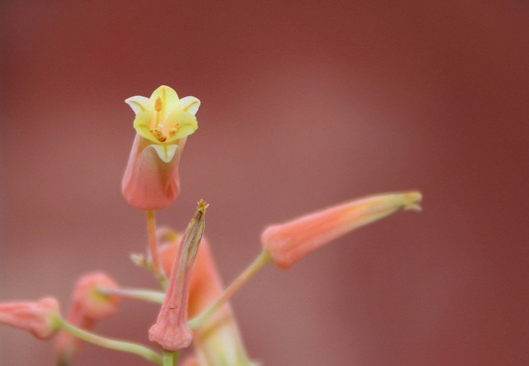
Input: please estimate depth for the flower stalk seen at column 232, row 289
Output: 150 mm.
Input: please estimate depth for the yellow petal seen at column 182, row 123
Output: 134 mm.
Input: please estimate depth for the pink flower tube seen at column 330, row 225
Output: 153 mm.
